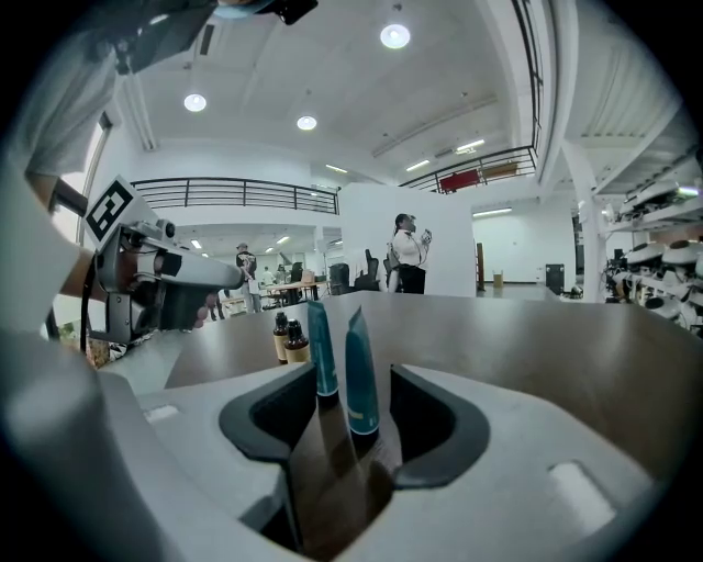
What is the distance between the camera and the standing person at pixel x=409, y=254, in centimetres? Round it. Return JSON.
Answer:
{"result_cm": 198}
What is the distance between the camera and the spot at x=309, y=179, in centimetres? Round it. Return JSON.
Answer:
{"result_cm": 494}
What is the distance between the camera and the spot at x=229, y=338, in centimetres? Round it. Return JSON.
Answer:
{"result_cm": 34}
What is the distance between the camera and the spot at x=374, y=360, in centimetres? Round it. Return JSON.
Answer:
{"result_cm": 23}
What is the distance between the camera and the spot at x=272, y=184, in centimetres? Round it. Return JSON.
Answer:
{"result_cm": 407}
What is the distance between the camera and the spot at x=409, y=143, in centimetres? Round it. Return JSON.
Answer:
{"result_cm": 531}
